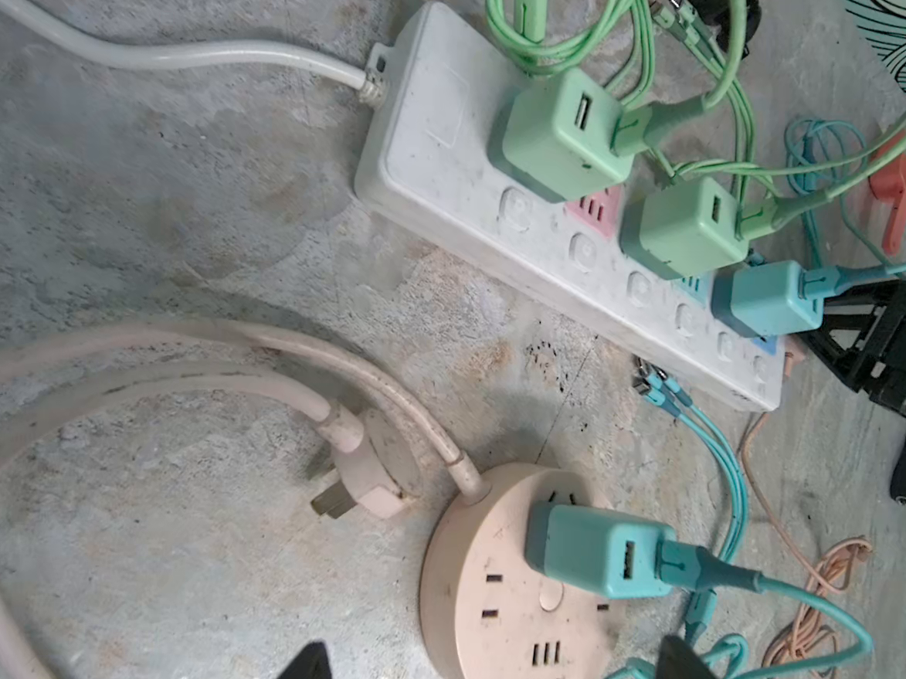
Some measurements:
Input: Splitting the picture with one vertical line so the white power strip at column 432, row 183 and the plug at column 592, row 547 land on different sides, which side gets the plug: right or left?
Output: right
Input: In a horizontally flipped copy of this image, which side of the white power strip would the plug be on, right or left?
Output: left
